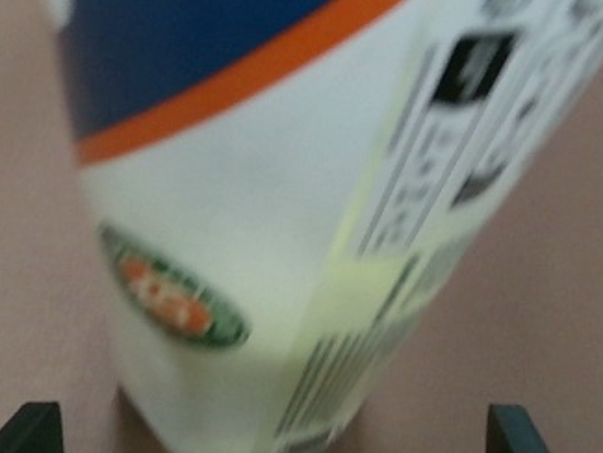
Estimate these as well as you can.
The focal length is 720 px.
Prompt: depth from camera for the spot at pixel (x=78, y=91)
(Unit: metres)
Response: Approx. 0.108 metres.

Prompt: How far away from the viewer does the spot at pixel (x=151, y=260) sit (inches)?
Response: Approx. 4.9 inches.

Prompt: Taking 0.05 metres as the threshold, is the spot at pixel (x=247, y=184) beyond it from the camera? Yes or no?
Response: Yes.

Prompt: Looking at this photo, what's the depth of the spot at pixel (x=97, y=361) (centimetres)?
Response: Approx. 22.4 centimetres.

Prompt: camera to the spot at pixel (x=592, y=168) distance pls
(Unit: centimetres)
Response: Approx. 29.2 centimetres.

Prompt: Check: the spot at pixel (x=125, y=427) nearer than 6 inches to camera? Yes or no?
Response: No.

